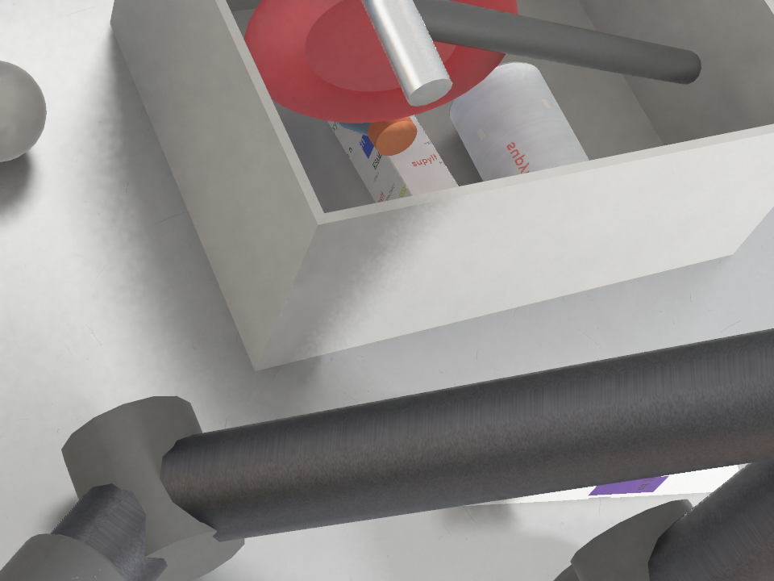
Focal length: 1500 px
distance camera to the spot at (541, 522) - 0.977 m.
nearer the camera, the spot at (752, 425) or the spot at (719, 195) - The spot at (752, 425).
the spot at (503, 21) z distance from camera - 0.906 m.
lens-to-spot at (272, 486) distance - 0.786 m.
the spot at (588, 359) depth (from camera) - 1.058 m.
3D dist the spot at (588, 359) to the spot at (719, 195) - 0.146 m.
dist the spot at (503, 21) to the spot at (272, 486) - 0.319 m.
